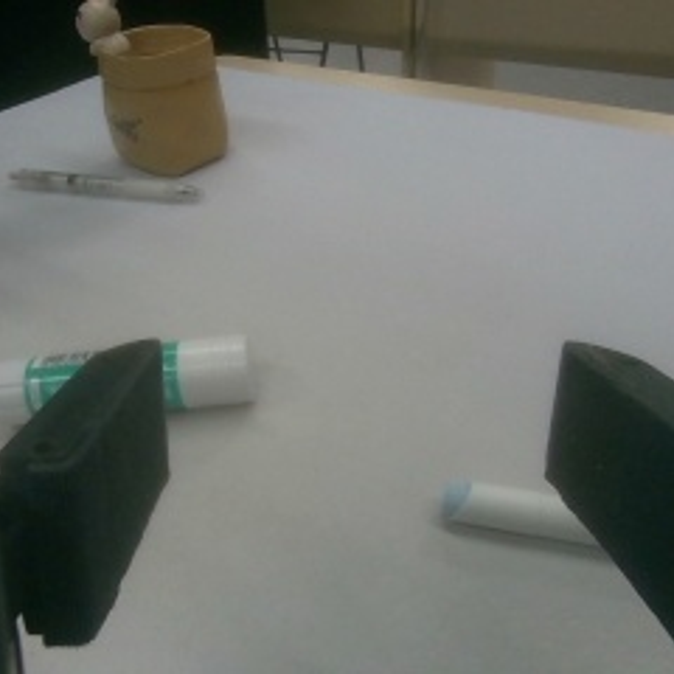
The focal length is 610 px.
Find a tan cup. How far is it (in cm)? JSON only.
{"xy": [164, 105], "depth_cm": 37.9}
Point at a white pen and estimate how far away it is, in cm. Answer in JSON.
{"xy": [130, 189], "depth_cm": 38.6}
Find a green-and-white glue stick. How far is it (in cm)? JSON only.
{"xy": [206, 363], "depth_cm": 22.2}
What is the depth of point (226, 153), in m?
0.437
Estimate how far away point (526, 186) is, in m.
0.360
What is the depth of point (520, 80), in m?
1.703
